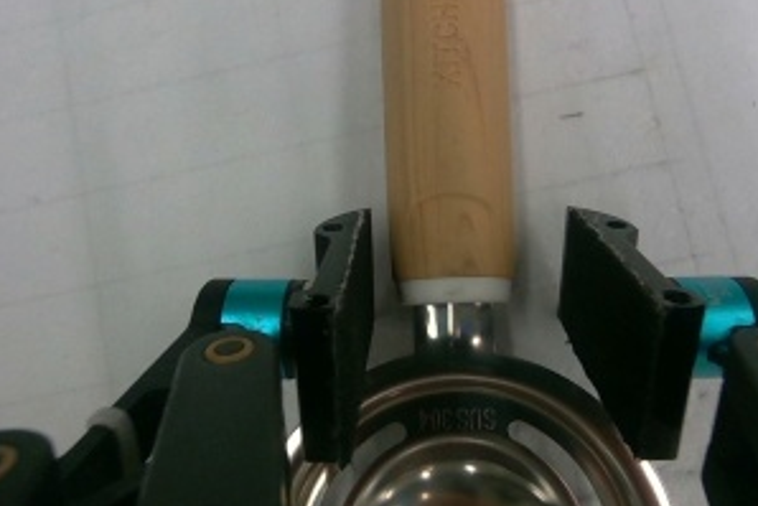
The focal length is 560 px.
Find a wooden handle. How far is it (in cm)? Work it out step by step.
Location: (448, 108)
Edge pixels: (384, 117), (509, 112)
Apparent span = √((509 − 384)² + (117 − 112)²) = 125 px
Actual span ≈ 2.3 cm
Depth = focal length × actual span / apparent span = 560 × 2.3 / 125 = 10.3 cm
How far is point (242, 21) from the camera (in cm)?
11.4
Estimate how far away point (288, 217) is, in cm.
10.9
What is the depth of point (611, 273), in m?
0.08
